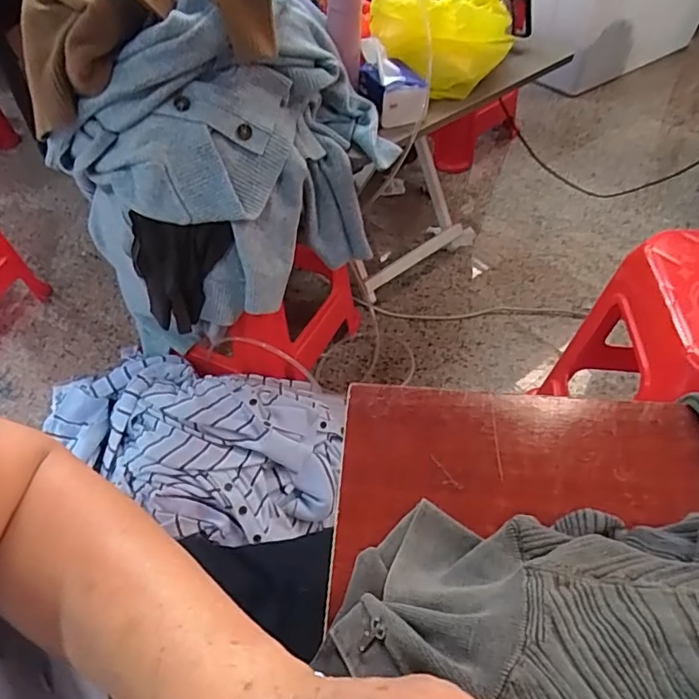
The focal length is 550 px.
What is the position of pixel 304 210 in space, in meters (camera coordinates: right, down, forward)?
(-0.076, -0.235, 0.928)

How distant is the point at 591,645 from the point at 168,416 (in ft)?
2.689

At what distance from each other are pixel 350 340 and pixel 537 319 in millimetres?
455

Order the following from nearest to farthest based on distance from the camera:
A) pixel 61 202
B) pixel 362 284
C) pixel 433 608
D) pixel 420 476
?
1. pixel 433 608
2. pixel 420 476
3. pixel 362 284
4. pixel 61 202

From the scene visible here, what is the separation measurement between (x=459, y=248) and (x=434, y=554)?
124.7 centimetres

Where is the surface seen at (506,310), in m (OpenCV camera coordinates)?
(0.385, -0.098, 1.376)

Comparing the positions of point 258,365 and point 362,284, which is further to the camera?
point 362,284

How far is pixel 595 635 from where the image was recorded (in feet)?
0.826

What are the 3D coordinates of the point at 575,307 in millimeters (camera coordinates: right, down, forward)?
(538, -100, 1342)

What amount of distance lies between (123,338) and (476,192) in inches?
43.10

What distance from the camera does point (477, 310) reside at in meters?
1.382

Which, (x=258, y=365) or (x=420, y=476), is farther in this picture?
(x=258, y=365)

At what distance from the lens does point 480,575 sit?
0.303 meters

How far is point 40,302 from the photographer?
1.387m

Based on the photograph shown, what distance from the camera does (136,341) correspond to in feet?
4.246

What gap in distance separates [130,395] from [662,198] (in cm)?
139.4

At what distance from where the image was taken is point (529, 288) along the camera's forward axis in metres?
1.406

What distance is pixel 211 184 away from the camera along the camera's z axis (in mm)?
782

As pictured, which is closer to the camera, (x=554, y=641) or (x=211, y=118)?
(x=554, y=641)

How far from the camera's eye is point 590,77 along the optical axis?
1.872m

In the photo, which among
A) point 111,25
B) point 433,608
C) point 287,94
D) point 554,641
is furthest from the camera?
point 287,94

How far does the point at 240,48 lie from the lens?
0.740 m

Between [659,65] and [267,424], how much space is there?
1.887m
